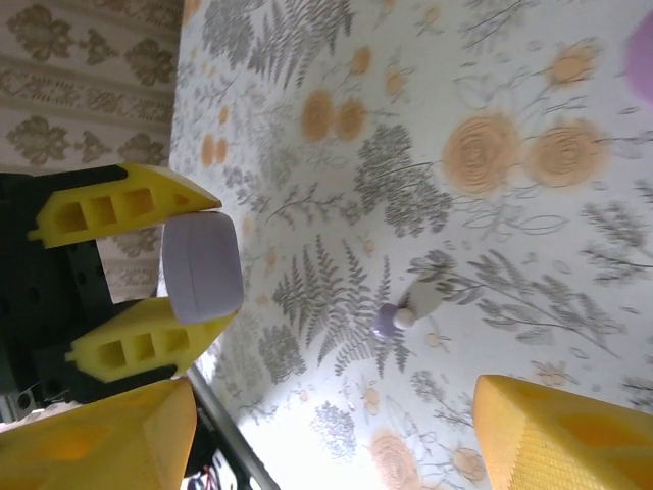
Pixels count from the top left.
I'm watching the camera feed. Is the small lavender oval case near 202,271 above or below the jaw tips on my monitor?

above

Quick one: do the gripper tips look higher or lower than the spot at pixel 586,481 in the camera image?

higher

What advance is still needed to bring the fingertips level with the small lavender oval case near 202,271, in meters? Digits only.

0.056

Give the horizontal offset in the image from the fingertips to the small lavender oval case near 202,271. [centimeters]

left by 4.6

